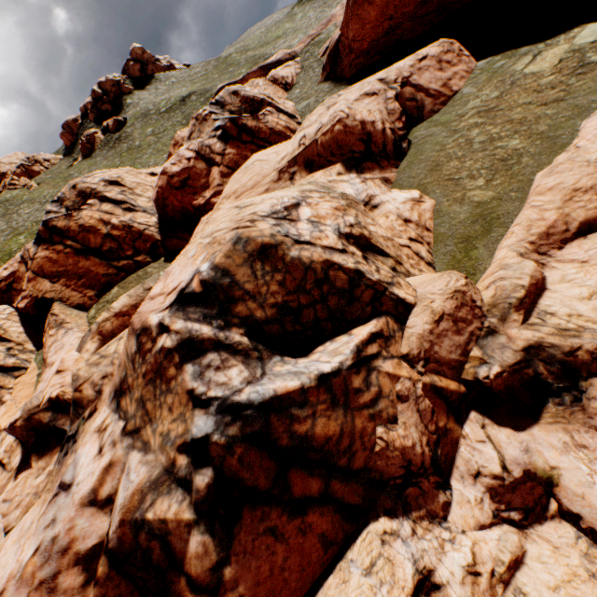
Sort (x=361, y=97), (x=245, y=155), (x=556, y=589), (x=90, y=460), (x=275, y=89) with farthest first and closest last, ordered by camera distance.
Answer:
(x=275, y=89) > (x=245, y=155) > (x=361, y=97) > (x=90, y=460) > (x=556, y=589)

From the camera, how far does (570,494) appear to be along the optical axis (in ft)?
21.4

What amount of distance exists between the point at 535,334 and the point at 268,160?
1901cm

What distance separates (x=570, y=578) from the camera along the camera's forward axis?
5965mm

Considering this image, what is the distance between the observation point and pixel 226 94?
88.8ft

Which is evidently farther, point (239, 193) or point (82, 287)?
point (82, 287)

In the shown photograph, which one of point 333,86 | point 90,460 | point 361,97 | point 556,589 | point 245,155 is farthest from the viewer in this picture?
point 333,86

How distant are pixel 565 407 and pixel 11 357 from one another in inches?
1257

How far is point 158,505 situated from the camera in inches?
252

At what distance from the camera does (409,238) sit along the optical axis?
12.8 meters

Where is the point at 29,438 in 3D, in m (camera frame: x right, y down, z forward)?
(-13.89, 7.25, 15.41)

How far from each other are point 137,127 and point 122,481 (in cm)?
6594

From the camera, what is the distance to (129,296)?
1850 cm

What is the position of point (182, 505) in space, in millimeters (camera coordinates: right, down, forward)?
(-2468, 4391, 6344)

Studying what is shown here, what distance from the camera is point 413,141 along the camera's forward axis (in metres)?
18.2

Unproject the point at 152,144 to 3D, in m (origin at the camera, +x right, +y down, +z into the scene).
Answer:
(-23.66, -25.02, 48.38)

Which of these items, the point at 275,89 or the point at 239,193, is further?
the point at 275,89

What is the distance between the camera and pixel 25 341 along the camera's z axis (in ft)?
79.2

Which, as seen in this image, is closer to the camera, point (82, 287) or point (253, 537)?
point (253, 537)

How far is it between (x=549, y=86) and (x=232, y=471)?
76.1 ft

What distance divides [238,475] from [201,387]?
2.04m

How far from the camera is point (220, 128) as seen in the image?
81.1 ft

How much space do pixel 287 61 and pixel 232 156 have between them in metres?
26.9
